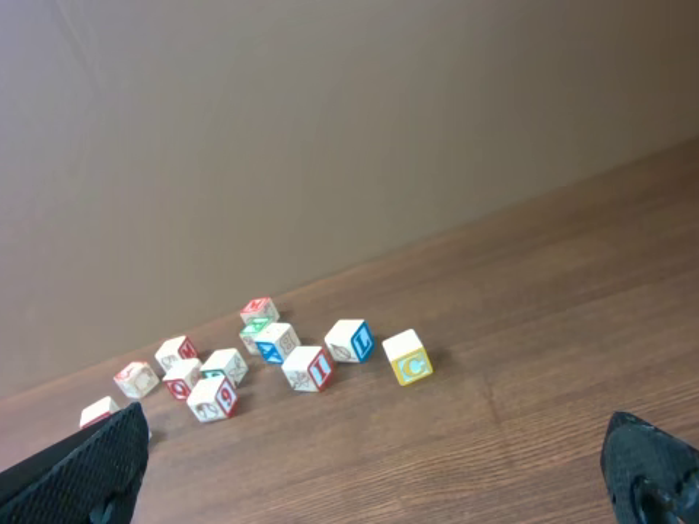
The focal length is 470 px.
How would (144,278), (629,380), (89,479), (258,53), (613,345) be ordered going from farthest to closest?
(144,278) > (258,53) > (613,345) > (629,380) > (89,479)

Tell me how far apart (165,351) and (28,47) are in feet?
1.203

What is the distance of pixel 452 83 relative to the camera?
0.555 metres

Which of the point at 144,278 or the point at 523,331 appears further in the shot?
the point at 144,278

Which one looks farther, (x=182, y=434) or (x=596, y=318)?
(x=182, y=434)

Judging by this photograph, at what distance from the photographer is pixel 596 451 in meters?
0.271

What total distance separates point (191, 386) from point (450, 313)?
0.905ft

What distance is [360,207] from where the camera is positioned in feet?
2.014

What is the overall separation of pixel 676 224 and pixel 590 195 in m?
0.130

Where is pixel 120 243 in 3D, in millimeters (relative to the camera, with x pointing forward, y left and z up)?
(625, 295, 23)

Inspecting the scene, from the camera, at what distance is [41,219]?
608 millimetres

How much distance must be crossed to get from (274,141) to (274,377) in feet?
0.921

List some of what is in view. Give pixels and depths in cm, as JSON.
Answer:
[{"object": "yellow-lettered cube", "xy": [407, 357], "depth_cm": 38.0}]

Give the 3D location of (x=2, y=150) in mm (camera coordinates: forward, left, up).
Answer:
(574, 407, 131)

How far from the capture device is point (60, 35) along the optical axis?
0.526 m

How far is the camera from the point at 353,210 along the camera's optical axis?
0.616 metres

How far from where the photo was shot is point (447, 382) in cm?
37.4

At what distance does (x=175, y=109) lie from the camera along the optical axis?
56.0 cm
